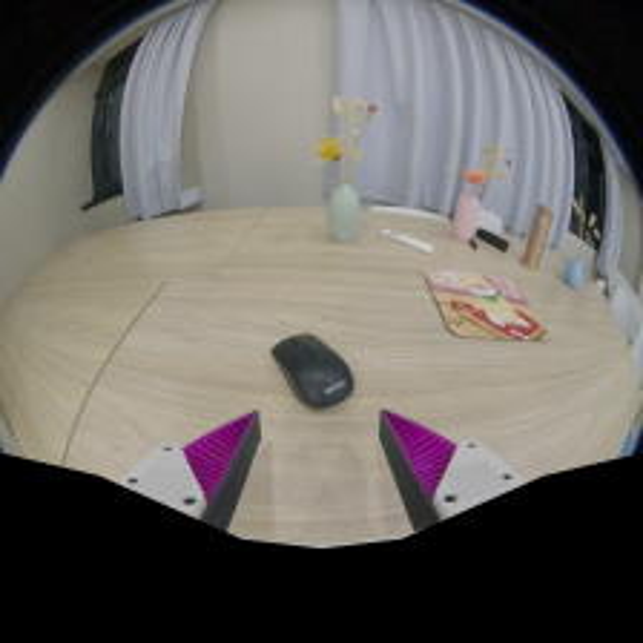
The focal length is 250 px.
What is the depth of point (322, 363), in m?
0.248
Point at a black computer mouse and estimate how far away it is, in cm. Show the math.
Pixel: (311, 368)
Opposite edges: (288, 383), (338, 355)
Size in the image = sqrt((338 - 288)^2 + (383 - 355)^2) = 57 px
Physical size ≈ 5.8 cm
Distance from the camera = focal length * physical size / size in the image = 250 * 5.8 / 57 = 25.4 cm
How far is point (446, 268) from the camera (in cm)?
49.4
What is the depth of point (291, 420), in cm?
23.2
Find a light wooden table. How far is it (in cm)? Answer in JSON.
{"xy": [144, 331], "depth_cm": 31.6}
